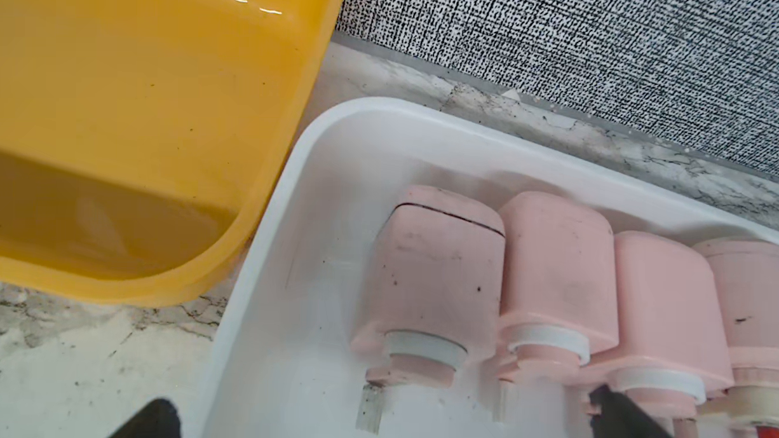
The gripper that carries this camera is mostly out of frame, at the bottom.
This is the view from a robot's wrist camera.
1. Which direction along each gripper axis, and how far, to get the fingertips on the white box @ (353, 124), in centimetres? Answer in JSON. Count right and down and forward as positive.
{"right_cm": -1.9, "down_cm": -1.3, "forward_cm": 15.3}
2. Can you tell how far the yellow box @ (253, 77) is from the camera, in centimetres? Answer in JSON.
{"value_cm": 31.0}
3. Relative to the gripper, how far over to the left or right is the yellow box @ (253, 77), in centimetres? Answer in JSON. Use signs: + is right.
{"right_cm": -9.9}
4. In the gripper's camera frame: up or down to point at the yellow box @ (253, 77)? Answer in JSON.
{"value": "up"}
